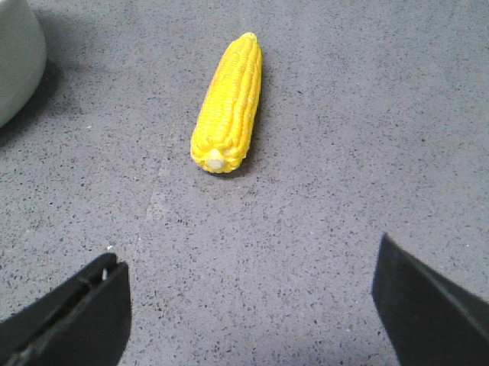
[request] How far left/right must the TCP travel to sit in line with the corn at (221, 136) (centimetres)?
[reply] left by 2.0
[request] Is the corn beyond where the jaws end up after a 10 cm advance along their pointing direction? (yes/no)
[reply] Yes.
